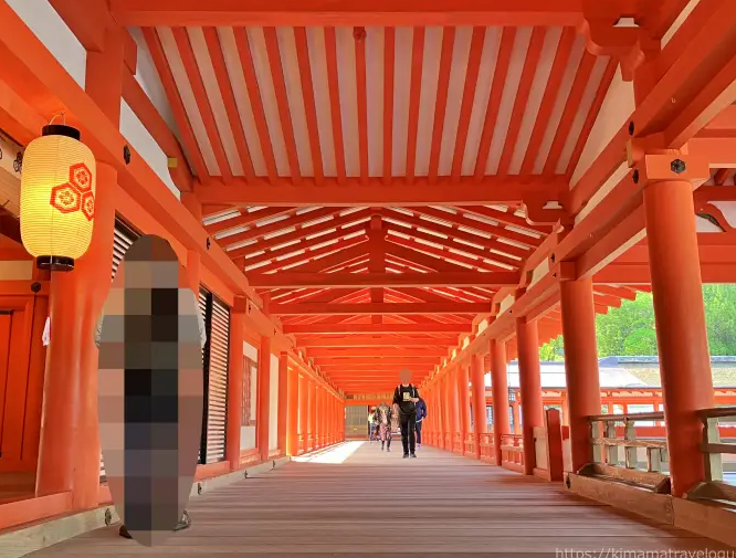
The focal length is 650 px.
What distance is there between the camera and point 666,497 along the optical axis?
161 inches

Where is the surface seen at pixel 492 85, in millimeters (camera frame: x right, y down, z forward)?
(1067, -1661, 5540)

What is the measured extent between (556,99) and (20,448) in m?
6.16

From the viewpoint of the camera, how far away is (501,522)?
164 inches

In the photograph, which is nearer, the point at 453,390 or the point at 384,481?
the point at 384,481

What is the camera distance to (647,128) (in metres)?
4.24

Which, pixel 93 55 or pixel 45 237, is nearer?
pixel 45 237

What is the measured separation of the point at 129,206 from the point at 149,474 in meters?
4.76

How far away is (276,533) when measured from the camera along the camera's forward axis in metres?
3.78

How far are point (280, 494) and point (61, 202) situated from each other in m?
3.96

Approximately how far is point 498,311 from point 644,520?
6913 millimetres

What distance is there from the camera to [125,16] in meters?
4.34

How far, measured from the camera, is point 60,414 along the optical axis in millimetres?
3760

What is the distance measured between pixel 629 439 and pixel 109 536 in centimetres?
392

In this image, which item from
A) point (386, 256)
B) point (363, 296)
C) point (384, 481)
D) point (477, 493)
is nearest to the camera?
point (477, 493)

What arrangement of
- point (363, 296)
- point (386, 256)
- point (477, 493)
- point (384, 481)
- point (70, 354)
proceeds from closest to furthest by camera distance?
point (70, 354)
point (477, 493)
point (384, 481)
point (386, 256)
point (363, 296)

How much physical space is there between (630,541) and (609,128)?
3.38m

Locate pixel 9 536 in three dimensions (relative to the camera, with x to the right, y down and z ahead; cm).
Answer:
(-159, 114, 291)

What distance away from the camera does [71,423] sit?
3.77 metres

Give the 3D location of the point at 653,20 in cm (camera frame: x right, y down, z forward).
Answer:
(192, -174, 432)

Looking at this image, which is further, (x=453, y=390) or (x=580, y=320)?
(x=453, y=390)

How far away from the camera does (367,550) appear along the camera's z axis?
318 cm

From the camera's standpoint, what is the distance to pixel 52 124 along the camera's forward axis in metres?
3.42
